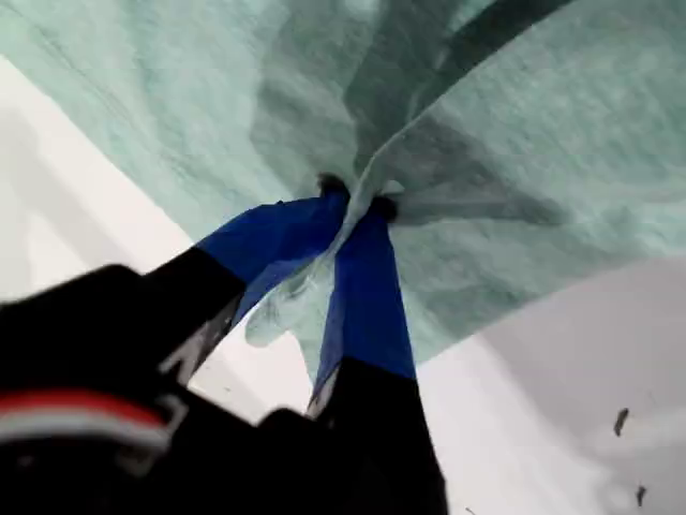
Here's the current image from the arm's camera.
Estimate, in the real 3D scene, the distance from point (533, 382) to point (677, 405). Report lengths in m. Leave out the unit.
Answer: 0.04
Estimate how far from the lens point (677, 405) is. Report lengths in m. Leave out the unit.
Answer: 0.16
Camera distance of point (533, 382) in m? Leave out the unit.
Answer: 0.19
